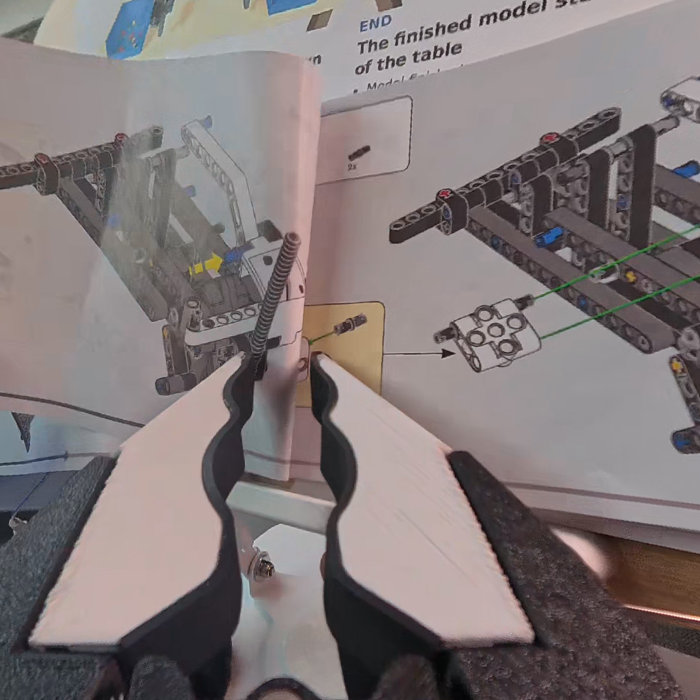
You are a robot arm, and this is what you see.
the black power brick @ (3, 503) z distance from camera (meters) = 0.372
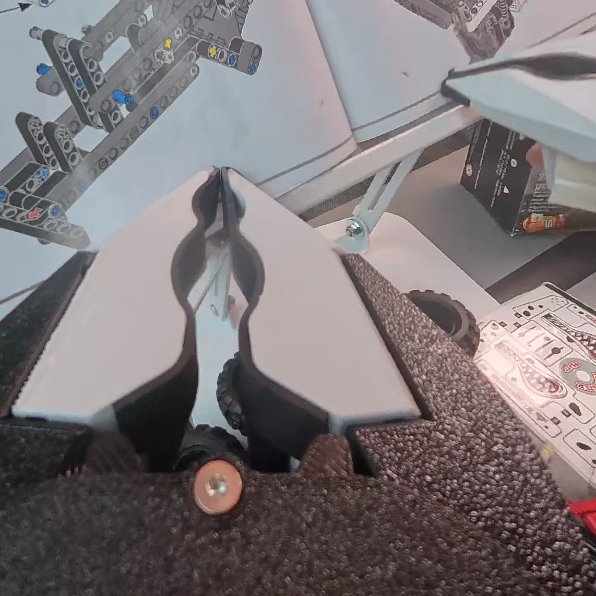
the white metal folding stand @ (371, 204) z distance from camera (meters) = 0.340
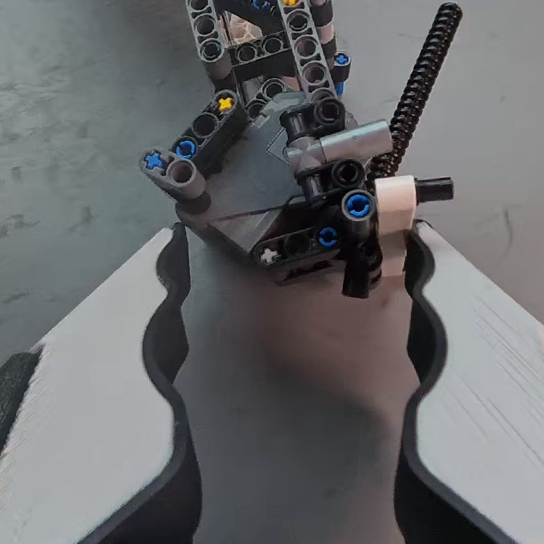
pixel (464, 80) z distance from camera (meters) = 0.211
